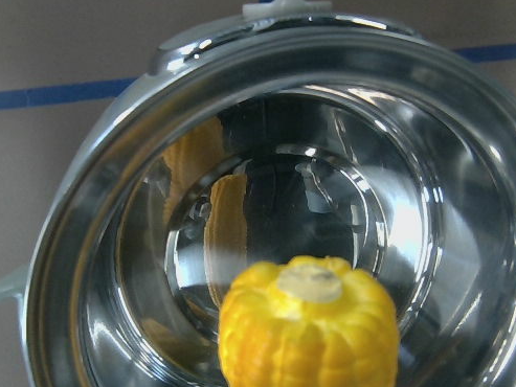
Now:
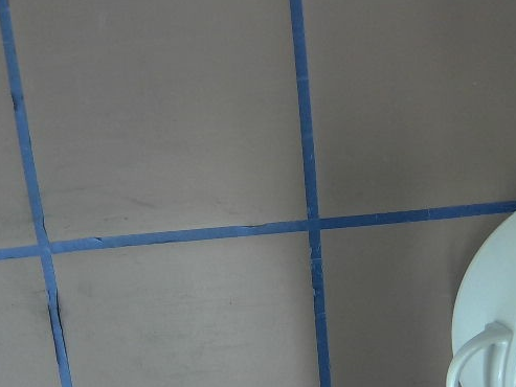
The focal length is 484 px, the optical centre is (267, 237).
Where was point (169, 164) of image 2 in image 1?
out of view
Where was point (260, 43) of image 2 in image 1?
out of view
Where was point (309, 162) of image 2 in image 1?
out of view
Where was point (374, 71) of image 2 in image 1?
out of view
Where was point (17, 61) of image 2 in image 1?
out of view
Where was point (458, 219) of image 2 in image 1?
[81, 104]
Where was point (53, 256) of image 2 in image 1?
out of view
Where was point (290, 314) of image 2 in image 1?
out of view
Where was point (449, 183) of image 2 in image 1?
[57, 48]
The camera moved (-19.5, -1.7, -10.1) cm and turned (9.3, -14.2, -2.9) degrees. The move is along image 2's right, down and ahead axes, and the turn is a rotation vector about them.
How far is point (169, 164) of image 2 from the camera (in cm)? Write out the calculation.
Match in image 1: out of view, so can't triangulate
Depth ≈ 41.4 cm
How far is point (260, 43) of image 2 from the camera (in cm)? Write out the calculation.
Match in image 1: out of view, so can't triangulate
Depth ≈ 39.4 cm
